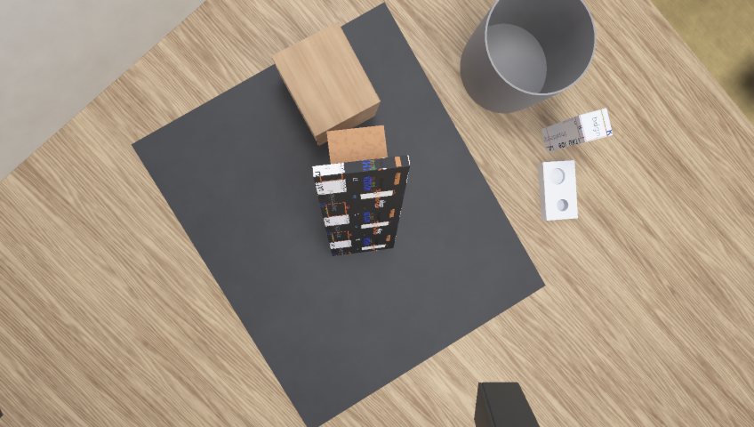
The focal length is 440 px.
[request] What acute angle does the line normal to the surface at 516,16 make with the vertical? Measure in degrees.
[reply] 87 deg.
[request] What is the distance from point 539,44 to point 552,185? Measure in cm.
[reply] 17.4 centimeters.
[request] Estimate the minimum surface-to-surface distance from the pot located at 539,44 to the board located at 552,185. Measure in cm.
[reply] 6.8 centimeters.
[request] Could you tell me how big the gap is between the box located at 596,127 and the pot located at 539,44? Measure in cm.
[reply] 3.0 centimeters.
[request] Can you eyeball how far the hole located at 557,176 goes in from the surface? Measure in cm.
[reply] 0.6 centimeters.
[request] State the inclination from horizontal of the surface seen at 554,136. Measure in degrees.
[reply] 90 deg.
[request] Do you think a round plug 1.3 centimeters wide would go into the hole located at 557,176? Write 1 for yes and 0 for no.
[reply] 1
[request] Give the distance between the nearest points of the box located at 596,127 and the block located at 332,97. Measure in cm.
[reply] 20.6 centimeters.
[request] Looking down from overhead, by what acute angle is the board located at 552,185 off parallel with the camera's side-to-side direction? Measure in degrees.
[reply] 86 deg.
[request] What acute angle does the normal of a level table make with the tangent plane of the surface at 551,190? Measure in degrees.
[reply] 90 deg.
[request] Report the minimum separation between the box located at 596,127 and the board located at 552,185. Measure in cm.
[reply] 1.3 centimeters.
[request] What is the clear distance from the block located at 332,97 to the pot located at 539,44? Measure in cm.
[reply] 11.2 centimeters.
